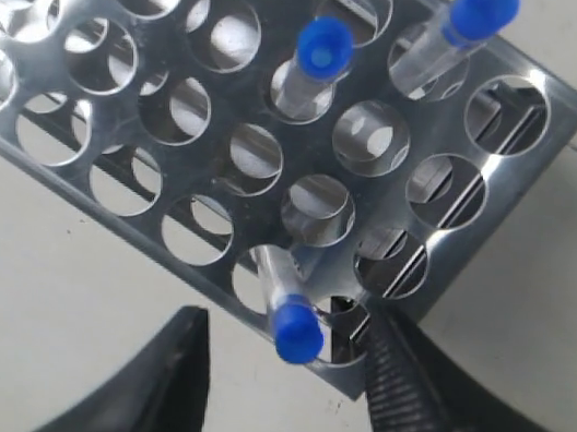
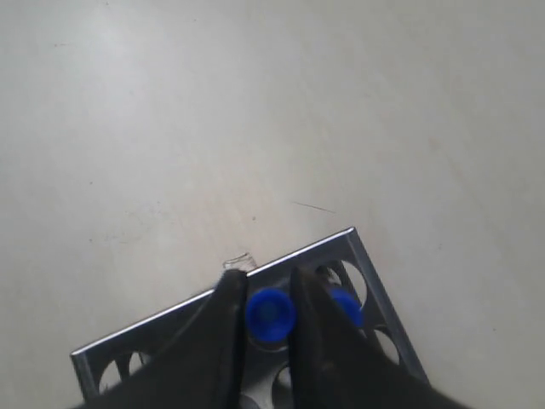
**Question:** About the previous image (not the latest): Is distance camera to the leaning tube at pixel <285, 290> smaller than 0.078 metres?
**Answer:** No

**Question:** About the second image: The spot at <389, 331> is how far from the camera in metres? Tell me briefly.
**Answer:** Estimated at 0.145 metres.

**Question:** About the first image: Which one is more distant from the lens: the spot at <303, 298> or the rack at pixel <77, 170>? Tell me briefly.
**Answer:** Probably the rack at pixel <77, 170>.

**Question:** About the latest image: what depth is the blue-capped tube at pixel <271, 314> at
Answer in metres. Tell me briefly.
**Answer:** About 0.097 metres.

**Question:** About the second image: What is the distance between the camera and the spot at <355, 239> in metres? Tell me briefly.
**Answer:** Roughly 0.152 metres from the viewpoint.

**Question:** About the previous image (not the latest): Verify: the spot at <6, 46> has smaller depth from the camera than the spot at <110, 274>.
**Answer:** Yes

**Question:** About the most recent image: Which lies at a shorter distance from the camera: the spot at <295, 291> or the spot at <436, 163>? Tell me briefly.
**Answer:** The spot at <295, 291>.

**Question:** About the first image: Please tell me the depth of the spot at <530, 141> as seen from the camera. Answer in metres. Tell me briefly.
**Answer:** 0.148 metres from the camera.

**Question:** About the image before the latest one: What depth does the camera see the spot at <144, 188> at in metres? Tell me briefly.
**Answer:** Around 0.196 metres.

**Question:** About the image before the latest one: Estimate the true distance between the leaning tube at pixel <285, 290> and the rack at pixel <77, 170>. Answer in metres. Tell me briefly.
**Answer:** I'd say 0.073 metres.

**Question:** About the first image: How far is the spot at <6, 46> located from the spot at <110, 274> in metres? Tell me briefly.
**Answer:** Roughly 0.126 metres in a straight line.

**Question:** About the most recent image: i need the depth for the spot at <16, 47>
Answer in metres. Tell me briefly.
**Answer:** Looks like 0.265 metres.

